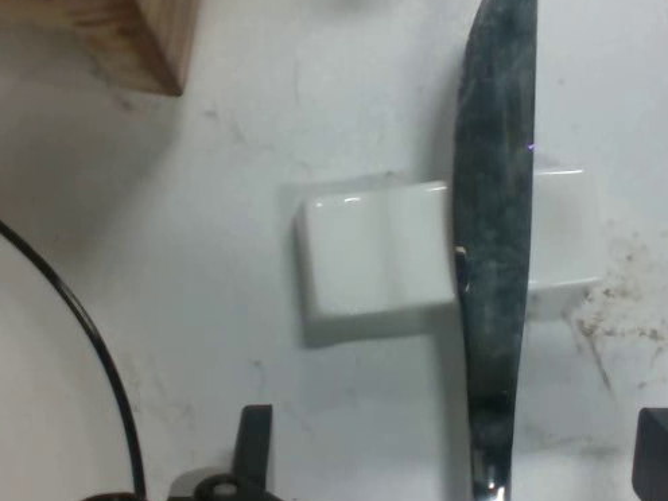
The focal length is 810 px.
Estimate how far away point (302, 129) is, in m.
0.206
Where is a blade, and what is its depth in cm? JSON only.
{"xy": [493, 167], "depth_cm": 18.5}
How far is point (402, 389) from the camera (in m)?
0.198
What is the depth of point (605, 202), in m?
0.203
